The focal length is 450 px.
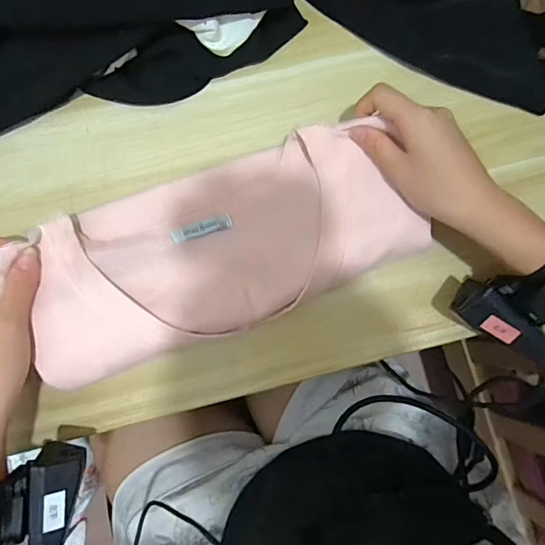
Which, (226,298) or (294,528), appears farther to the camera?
(294,528)

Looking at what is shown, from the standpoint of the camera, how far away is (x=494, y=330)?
12.78 inches

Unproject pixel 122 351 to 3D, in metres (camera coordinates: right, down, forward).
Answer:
(-0.107, 0.054, 0.324)

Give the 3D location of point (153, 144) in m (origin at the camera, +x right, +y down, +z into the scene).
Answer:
(-0.104, -0.113, 0.382)

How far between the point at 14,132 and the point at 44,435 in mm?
248

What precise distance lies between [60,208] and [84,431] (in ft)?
0.58

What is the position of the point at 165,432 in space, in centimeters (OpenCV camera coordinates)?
(-12.3, 18.1, 53.4)

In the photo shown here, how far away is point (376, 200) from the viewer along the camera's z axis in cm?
34.1

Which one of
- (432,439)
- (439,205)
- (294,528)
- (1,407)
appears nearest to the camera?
(1,407)

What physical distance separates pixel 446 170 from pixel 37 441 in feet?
1.16

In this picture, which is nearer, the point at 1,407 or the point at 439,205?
the point at 1,407

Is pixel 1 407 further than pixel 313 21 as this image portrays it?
No

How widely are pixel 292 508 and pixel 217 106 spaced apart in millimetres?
378

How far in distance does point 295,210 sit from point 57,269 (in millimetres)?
181

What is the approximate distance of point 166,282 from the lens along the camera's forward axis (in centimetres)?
33.3

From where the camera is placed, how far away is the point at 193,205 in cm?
36.4

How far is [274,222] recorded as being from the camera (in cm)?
35.1

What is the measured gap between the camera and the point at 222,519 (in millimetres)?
475

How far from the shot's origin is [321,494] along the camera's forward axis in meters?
0.45

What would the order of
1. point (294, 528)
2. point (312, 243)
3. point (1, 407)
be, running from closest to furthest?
point (1, 407) → point (312, 243) → point (294, 528)

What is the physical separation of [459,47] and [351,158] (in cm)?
18.1

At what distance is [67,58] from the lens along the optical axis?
349 millimetres

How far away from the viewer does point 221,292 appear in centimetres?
33.2
